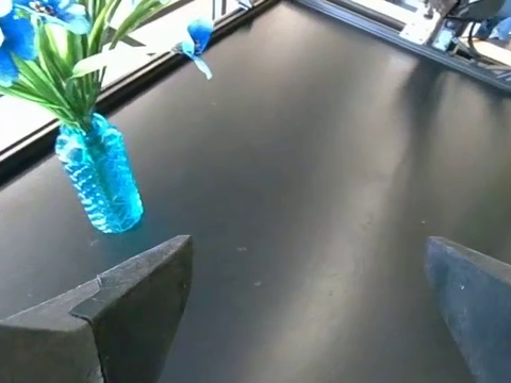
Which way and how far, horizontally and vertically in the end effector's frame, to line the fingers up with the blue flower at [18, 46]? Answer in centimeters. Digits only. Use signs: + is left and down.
(14.2, -6.7)
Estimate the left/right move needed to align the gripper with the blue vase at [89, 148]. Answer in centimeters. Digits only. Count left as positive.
17.3
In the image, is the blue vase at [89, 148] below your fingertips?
no
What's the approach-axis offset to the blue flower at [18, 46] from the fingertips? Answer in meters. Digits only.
0.088
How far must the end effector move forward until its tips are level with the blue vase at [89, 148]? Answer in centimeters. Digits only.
18.8
